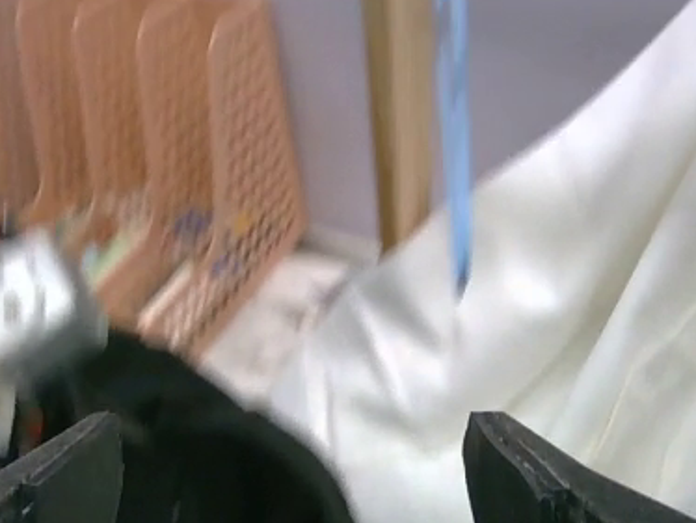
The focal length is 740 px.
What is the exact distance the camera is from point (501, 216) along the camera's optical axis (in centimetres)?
48.2

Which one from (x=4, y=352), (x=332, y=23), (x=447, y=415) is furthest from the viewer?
(x=332, y=23)

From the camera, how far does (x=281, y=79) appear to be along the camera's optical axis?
2.440 feet

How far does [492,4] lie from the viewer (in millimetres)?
590

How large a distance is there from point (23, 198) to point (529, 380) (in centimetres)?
66.0

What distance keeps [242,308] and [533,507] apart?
2.249 ft

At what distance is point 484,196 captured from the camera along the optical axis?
489 millimetres

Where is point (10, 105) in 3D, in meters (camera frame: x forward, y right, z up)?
(0.837, -0.384, 0.177)

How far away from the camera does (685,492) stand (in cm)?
37.7

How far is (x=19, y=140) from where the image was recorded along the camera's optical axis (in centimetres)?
85.6

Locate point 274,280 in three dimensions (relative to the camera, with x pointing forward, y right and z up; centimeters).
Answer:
(79.9, -8.0, -2.1)

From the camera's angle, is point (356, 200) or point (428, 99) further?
point (356, 200)

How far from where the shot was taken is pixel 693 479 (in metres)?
0.38

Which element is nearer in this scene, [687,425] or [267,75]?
[687,425]

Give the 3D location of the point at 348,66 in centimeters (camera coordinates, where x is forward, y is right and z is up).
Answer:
(69.5, 0.0, 17.8)

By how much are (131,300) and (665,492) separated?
52.9 cm

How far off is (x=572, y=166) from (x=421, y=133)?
0.326 ft

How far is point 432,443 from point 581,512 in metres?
0.43

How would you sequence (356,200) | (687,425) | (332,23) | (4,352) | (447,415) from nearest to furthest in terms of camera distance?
(4,352)
(687,425)
(447,415)
(332,23)
(356,200)

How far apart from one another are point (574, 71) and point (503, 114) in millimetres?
73

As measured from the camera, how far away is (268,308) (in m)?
0.77

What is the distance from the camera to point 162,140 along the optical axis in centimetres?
73.1

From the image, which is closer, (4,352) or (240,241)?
(4,352)
